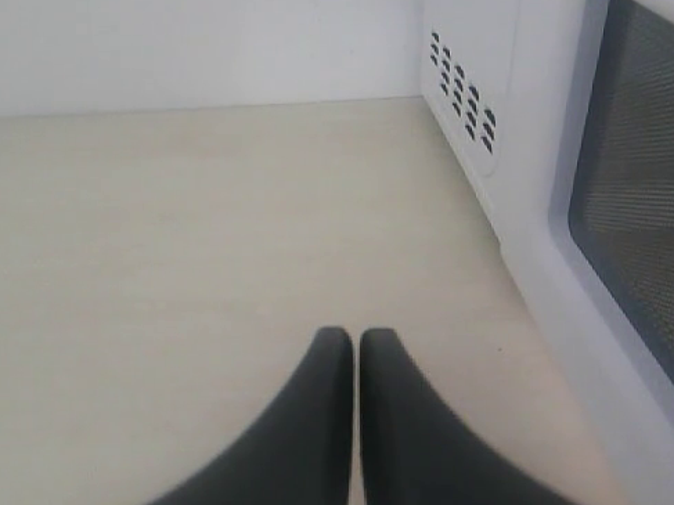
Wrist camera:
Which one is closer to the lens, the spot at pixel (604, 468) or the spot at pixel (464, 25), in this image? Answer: the spot at pixel (604, 468)
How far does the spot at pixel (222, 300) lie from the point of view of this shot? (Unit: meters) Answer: 0.417m
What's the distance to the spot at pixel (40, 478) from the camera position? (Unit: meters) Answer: 0.321m
